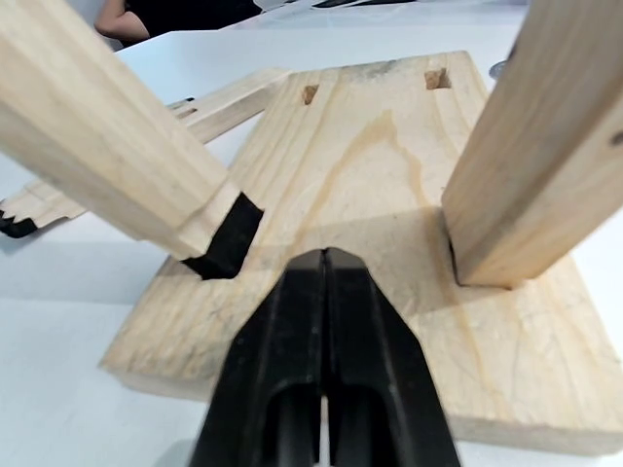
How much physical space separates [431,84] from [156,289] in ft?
0.69

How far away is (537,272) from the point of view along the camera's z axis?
0.08 metres

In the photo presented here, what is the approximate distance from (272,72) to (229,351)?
289mm

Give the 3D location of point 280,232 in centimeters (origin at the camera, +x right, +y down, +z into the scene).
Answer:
(-1.4, -0.7, 12.2)

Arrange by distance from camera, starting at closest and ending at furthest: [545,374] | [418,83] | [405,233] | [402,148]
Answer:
[545,374], [405,233], [402,148], [418,83]

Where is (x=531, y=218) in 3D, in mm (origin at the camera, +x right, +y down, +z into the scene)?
(47, -7, 65)

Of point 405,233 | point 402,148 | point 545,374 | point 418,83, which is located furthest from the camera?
point 418,83

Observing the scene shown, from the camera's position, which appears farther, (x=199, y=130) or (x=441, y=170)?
(x=199, y=130)

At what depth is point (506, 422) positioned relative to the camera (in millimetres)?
71

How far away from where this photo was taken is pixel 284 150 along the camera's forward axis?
0.541ft

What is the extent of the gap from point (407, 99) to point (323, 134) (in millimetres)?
58

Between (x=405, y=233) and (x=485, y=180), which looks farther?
(x=405, y=233)

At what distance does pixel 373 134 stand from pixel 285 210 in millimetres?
68

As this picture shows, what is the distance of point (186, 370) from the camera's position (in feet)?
0.30

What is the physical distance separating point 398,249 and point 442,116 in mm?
100

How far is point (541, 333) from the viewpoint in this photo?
78 mm

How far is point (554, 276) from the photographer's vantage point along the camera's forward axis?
0.09 meters

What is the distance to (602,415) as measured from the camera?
67 millimetres

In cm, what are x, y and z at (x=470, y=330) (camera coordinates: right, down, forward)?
(4.4, 2.3, 8.3)

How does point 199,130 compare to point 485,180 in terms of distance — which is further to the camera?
point 199,130

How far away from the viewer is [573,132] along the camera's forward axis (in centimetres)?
5.3

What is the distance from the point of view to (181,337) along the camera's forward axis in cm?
9.8

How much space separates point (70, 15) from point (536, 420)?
14.5 cm
